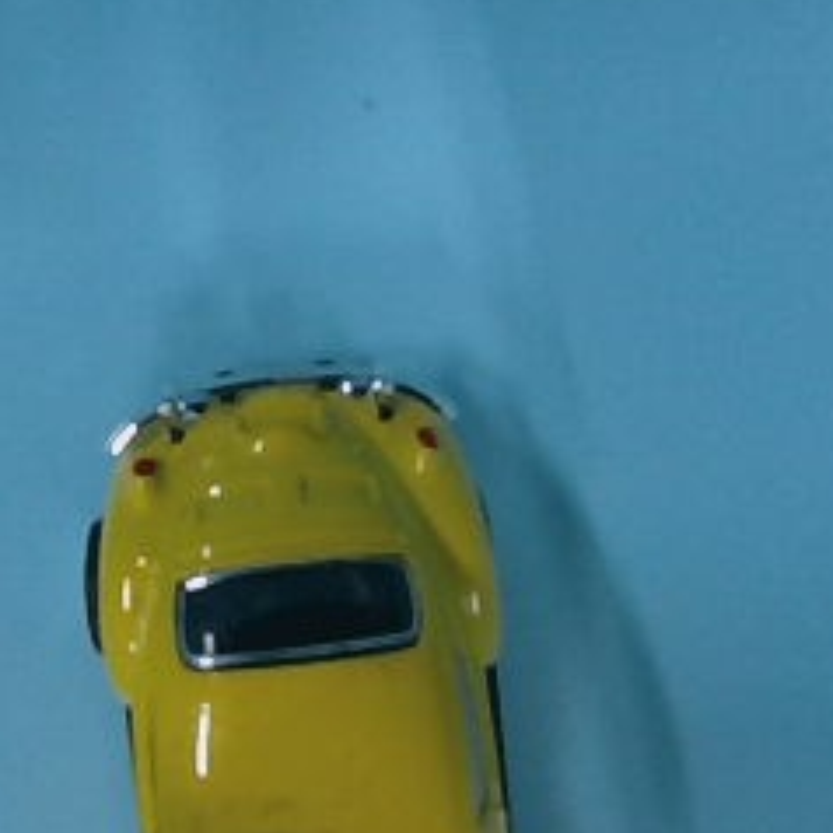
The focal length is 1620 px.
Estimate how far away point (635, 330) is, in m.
0.203
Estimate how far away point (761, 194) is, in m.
0.201
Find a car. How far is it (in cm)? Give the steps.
Position in the image: (288, 561)
Edges: (140, 815), (506, 780)
Apparent span = √((506 - 140)² + (815 - 780)²) = 368 px
Actual span ≈ 4.0 cm
Depth = focal length · actual span / apparent span = 1620 · 4.0 / 368 = 17.6 cm
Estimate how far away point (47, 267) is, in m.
0.202
